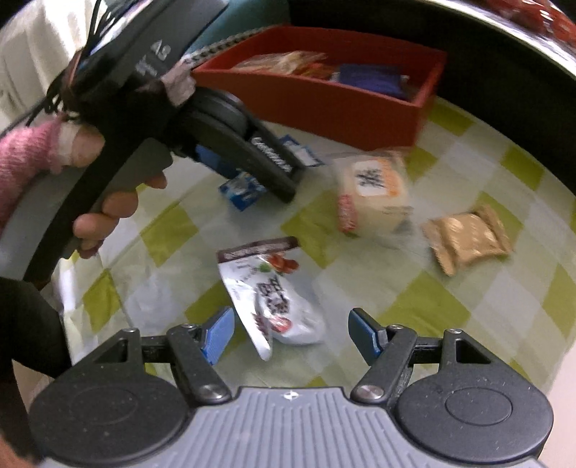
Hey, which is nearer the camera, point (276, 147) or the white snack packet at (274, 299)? point (276, 147)
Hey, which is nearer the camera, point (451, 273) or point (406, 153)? point (451, 273)
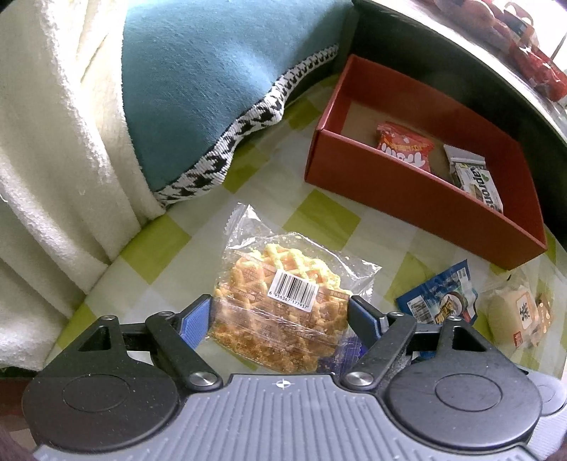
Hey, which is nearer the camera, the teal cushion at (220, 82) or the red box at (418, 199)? teal cushion
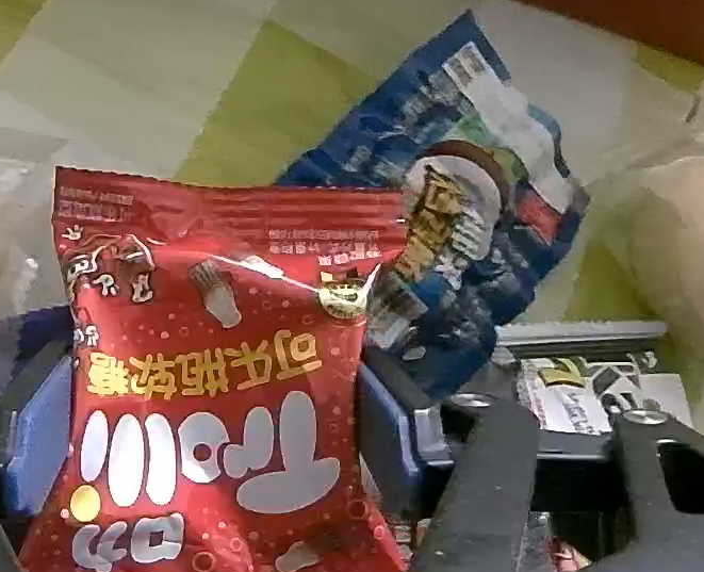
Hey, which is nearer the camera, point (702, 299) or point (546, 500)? point (546, 500)
